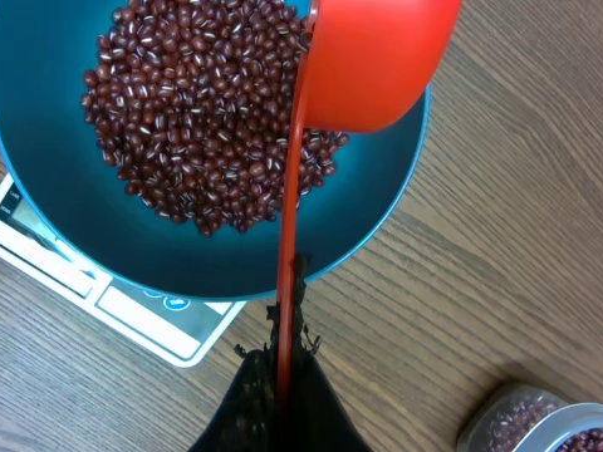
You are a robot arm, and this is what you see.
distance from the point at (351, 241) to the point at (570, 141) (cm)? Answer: 22.0
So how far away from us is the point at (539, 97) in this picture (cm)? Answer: 28.3
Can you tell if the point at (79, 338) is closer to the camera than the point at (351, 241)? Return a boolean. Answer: False
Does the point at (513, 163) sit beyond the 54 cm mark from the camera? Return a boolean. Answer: False
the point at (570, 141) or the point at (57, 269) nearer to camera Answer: point at (57, 269)
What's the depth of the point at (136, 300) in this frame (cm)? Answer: 24.3
